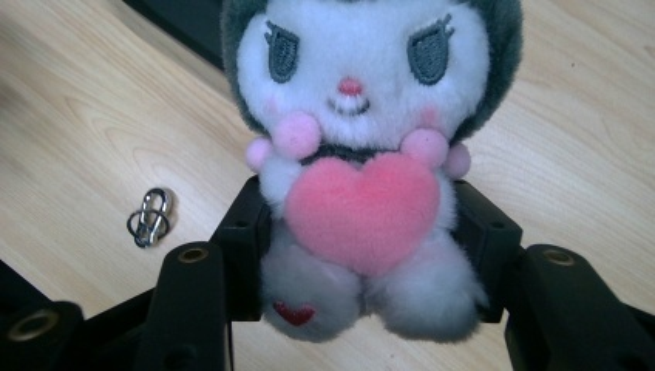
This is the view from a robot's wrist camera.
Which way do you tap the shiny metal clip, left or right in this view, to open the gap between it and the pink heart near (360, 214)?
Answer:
left
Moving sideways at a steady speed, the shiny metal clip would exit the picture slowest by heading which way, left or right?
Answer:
right
